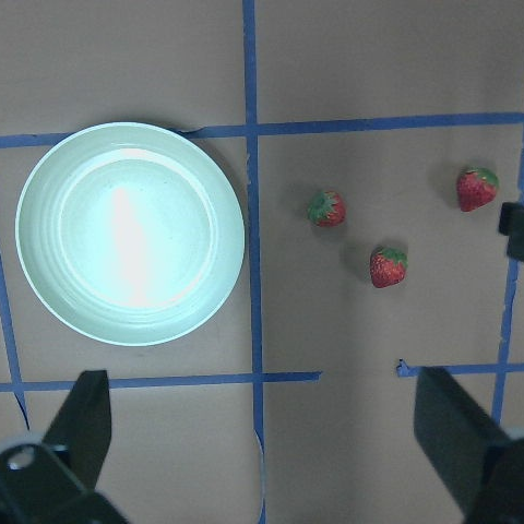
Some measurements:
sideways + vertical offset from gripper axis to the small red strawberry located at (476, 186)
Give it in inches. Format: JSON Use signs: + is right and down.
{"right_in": 7.6, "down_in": -1.7}
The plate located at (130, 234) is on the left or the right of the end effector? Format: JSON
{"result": "left"}
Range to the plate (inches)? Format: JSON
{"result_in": 18.0}
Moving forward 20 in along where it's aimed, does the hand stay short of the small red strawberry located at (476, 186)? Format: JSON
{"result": false}
